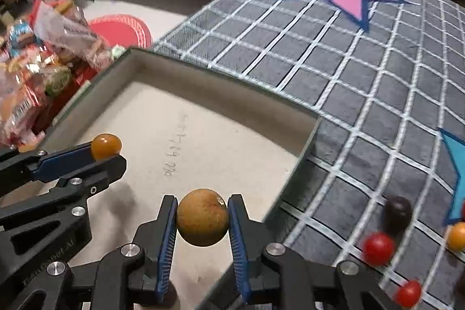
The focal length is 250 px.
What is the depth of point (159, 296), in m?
0.066
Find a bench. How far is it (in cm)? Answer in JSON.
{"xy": [389, 92], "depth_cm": 18.1}
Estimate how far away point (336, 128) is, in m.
0.181
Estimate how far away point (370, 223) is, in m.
0.137
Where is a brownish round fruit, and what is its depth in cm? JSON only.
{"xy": [203, 216], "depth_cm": 10.6}
